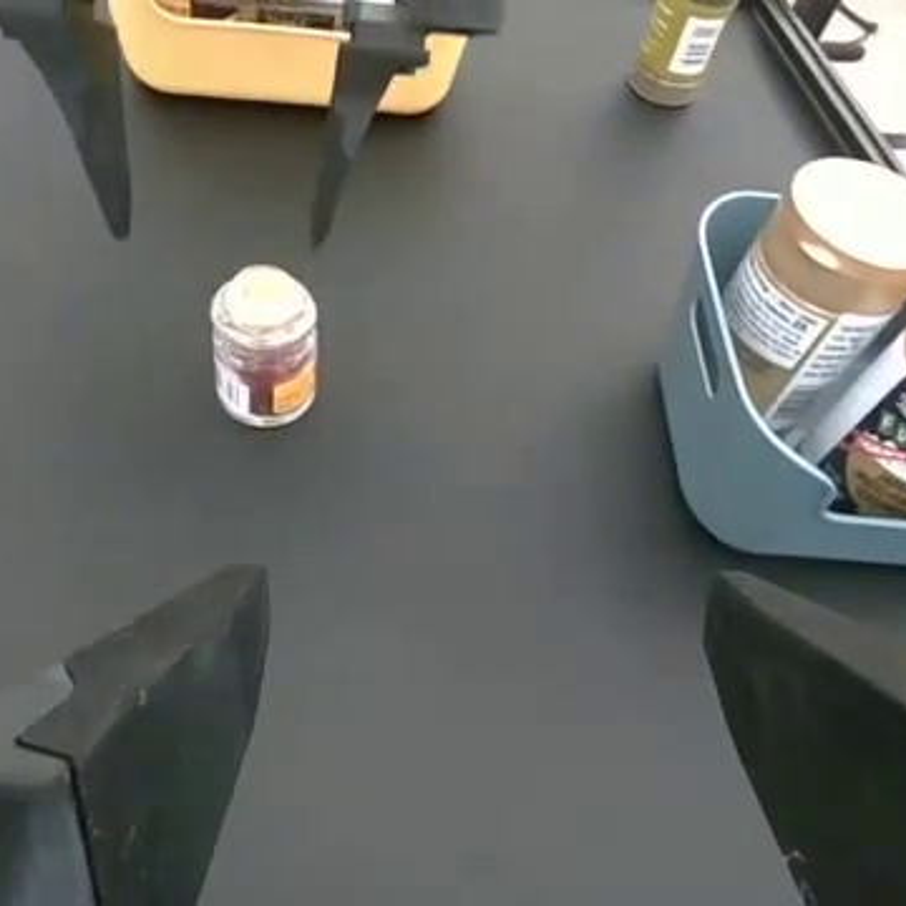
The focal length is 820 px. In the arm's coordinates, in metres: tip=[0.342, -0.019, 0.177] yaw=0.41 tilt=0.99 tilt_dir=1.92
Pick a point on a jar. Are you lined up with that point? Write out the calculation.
Jar: pixel (262, 346)
Where the gripper would land if it went straight down: (401, 853)
Gap right in the image ≈ -0.057 m
Gap up in the image ≈ 0.159 m
Image right, in the arm's axes = (cos(yaw), sin(yaw)) = (cos(0.41), sin(0.41)) = (0.917, 0.399)
Image up, in the arm's axes = (-sin(yaw), cos(yaw)) = (-0.399, 0.917)
Move = gap right * image right + gap up * image up = -0.057 * (0.917, 0.399) + 0.159 * (-0.399, 0.917) = (-0.116, 0.123) m
Goal = tip + move = (0.342, -0.019) + (-0.116, 0.123) = (0.226, 0.104) m
Distance to move = sqrt((-0.116)^2 + 0.123^2) = 0.169 m
Lined up (within 0.02 m)? 0.169 >= 0.02, so no
